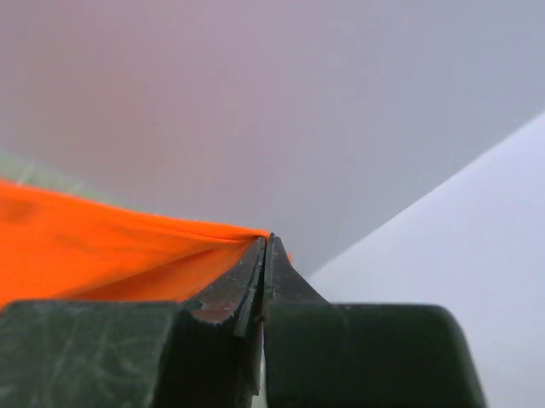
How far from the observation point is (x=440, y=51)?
367mm

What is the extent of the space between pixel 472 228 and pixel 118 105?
1.729 feet

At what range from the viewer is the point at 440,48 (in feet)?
1.196

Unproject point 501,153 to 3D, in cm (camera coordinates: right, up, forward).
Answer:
(29.2, 6.4, 43.4)

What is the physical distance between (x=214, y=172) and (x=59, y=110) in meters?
0.262

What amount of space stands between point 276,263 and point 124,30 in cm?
42.8

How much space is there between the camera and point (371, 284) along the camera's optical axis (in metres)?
0.557

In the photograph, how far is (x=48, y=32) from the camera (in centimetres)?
42.9

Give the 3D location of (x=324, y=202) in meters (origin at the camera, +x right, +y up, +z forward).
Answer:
(0.079, -0.001, 0.590)

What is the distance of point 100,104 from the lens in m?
0.506

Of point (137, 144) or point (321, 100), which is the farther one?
point (137, 144)

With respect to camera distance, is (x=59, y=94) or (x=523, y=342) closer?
(x=523, y=342)

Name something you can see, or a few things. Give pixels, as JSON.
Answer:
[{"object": "t-shirt", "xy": [102, 246]}]

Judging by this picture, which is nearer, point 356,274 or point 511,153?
point 511,153

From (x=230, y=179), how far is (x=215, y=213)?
0.112m

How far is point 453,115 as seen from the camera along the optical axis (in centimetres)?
42.2

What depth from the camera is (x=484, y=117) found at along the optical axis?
417 mm

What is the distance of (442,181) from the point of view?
508 mm
